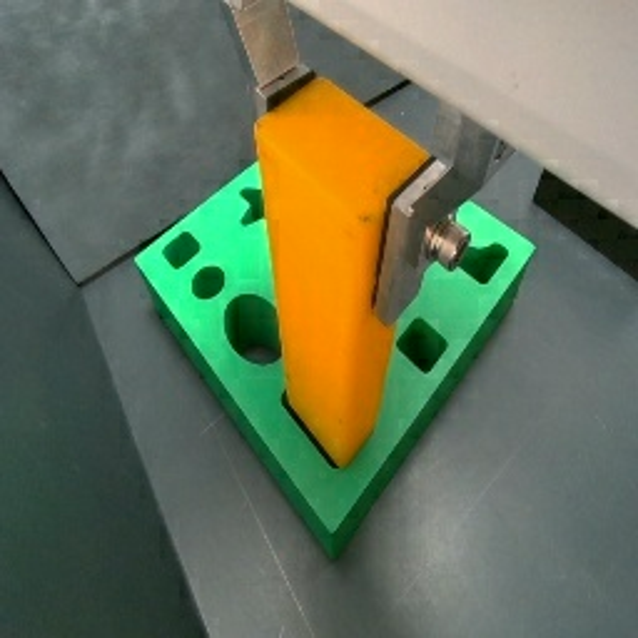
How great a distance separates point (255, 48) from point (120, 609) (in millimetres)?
200

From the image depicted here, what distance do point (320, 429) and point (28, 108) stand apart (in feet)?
1.139

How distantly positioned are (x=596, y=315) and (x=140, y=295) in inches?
16.04

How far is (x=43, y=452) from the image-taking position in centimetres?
20.7

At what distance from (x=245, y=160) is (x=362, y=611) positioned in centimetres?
34.7

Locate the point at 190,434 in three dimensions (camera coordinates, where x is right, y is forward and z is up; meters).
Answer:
(-0.093, 0.299, -0.065)

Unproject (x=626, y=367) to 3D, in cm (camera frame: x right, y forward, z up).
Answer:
(25.0, 30.6, -2.7)

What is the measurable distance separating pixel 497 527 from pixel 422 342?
4.13 inches

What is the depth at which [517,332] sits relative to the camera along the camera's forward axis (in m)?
0.326

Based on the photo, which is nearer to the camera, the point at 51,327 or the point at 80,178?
the point at 51,327

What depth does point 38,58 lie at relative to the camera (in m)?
0.349

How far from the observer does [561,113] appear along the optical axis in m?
0.064

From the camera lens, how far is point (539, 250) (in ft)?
1.208

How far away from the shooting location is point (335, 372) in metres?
0.164

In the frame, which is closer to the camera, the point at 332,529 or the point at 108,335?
the point at 332,529

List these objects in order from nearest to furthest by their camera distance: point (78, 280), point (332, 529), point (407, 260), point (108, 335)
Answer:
point (407, 260), point (332, 529), point (108, 335), point (78, 280)

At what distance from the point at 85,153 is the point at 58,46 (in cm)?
7.3

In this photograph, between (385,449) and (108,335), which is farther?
(108,335)

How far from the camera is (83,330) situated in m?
0.333

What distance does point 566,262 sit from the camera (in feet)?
1.178

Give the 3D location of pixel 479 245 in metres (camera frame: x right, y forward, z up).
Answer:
(0.133, 0.306, 0.045)

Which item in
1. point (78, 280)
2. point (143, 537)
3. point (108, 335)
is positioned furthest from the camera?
point (78, 280)

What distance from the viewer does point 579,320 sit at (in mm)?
329
